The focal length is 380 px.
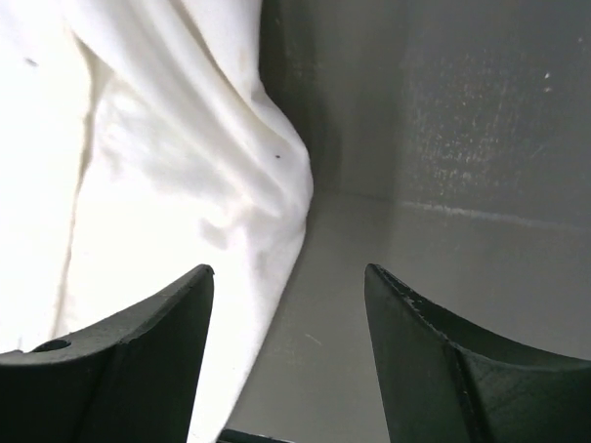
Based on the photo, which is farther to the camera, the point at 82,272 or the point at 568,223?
the point at 82,272

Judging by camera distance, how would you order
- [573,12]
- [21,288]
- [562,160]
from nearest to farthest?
1. [573,12]
2. [562,160]
3. [21,288]

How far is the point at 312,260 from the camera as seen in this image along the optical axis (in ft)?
0.661

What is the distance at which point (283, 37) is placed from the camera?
16.2 centimetres

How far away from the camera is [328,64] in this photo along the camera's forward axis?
0.163m

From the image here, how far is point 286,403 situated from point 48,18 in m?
0.245

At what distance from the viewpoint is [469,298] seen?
7.57 inches

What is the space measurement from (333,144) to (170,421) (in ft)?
0.415

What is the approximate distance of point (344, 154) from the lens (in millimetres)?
176

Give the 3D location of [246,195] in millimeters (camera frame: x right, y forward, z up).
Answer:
(-23, 185, 12)

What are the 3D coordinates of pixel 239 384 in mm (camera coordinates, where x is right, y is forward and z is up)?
(-35, 239, -102)

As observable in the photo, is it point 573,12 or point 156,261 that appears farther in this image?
point 156,261

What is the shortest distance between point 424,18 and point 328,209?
91 millimetres

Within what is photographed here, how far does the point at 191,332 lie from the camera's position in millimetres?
117

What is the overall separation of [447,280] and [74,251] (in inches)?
8.18

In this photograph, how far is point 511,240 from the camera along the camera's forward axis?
0.177 metres

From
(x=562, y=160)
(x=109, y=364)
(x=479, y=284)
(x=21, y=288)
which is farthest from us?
(x=21, y=288)

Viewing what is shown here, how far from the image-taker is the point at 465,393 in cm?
6.4

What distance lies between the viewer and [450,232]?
0.181 m

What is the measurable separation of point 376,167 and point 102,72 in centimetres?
13.5

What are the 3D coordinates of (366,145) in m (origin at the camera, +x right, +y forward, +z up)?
(0.032, 0.173, 0.034)

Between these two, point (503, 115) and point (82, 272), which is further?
point (82, 272)

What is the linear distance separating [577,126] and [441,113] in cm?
5.4
